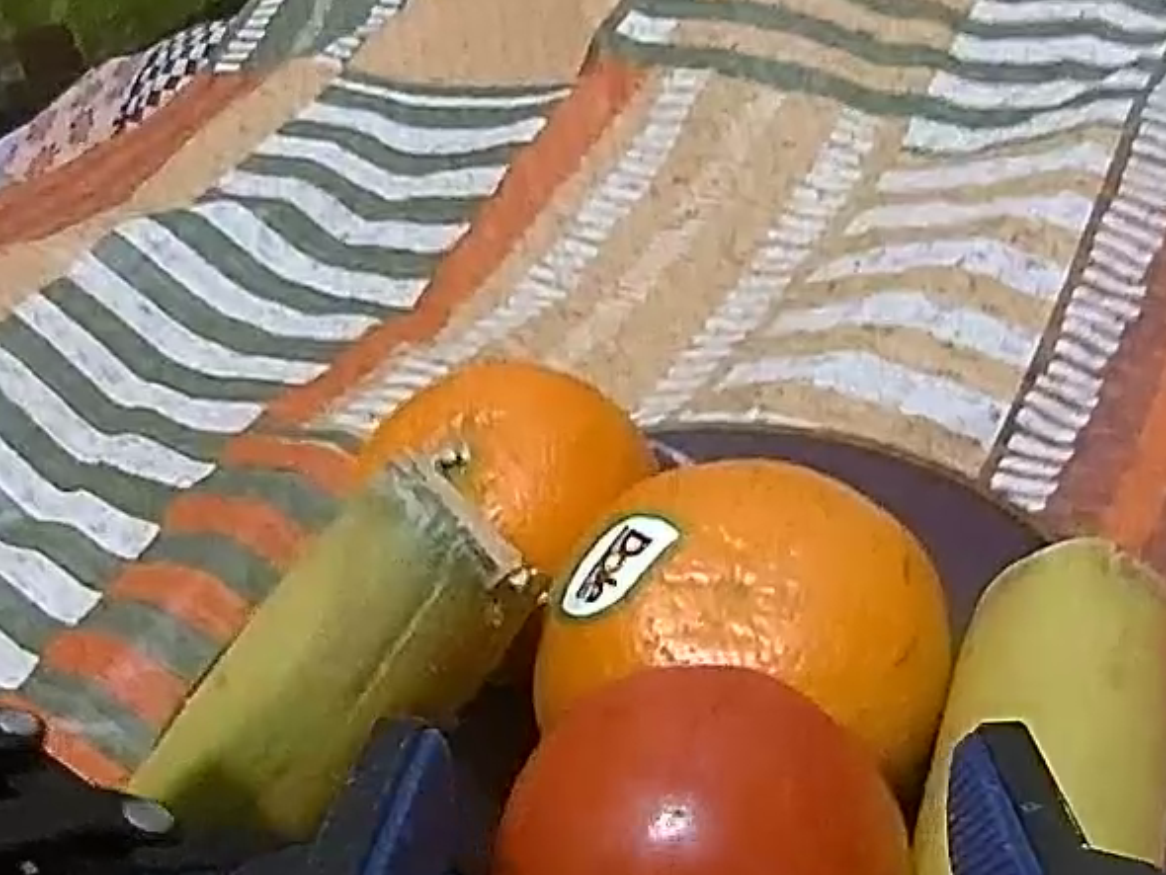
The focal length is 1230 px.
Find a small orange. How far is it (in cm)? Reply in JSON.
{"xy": [722, 563], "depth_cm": 17.9}
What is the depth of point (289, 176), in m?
0.424
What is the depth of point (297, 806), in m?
0.170
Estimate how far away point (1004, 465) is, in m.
0.268
